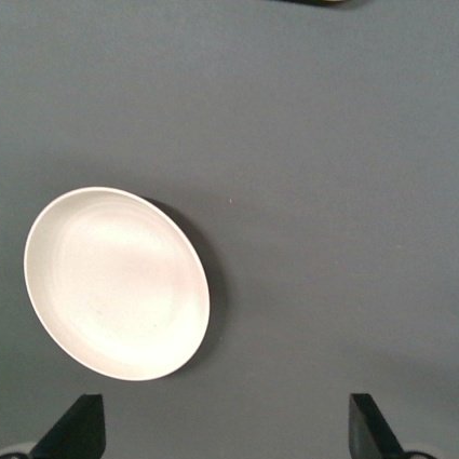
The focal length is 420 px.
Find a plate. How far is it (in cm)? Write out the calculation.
Pixel: (117, 281)
Edge pixels: (43, 210), (189, 357)
Size in the image = sqrt((189 - 43)^2 + (357 - 210)^2) = 207 px
Real size: about 19.5 cm
Distance from the camera = focal length * real size / size in the image = 420 * 19.5 / 207 = 39.6 cm
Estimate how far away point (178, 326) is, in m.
0.416
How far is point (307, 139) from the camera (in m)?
0.340
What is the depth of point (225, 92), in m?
0.344
